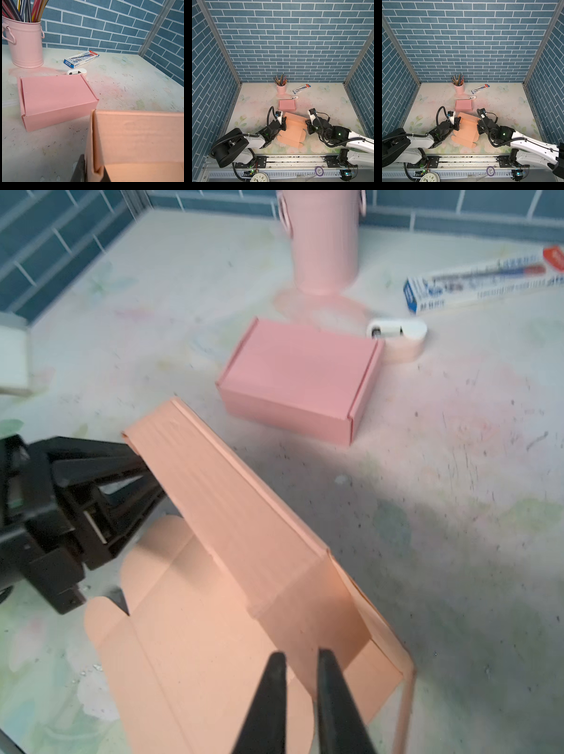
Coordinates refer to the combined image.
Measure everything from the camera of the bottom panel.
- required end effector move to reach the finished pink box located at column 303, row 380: 1.0 cm to the right; 3.0 cm up; 27.2 cm forward.
